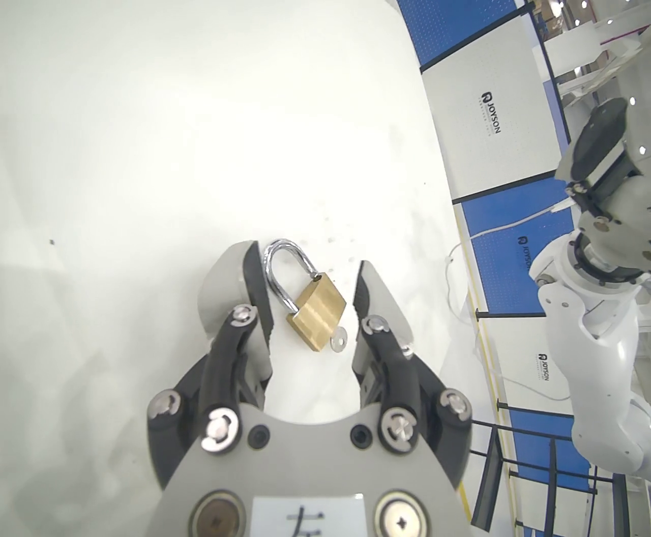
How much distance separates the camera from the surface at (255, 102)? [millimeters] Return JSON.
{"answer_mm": 160}
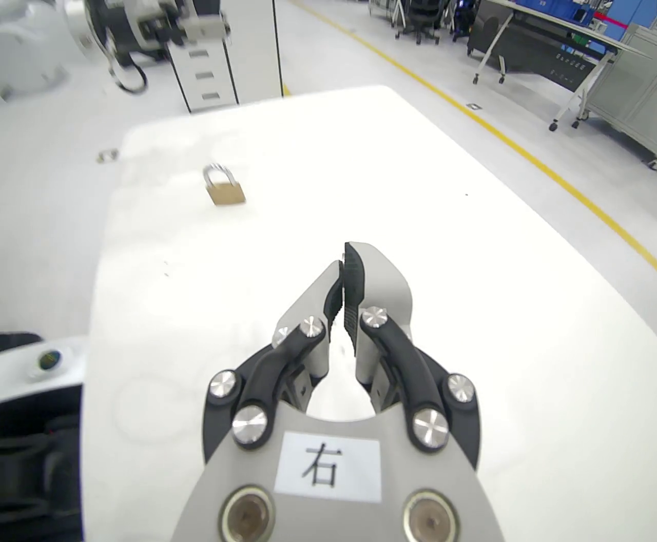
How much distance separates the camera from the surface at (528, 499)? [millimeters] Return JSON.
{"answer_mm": 167}
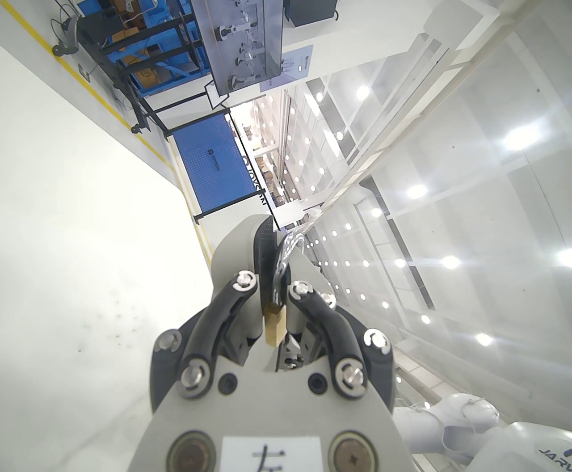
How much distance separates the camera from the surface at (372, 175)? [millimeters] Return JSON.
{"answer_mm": 4845}
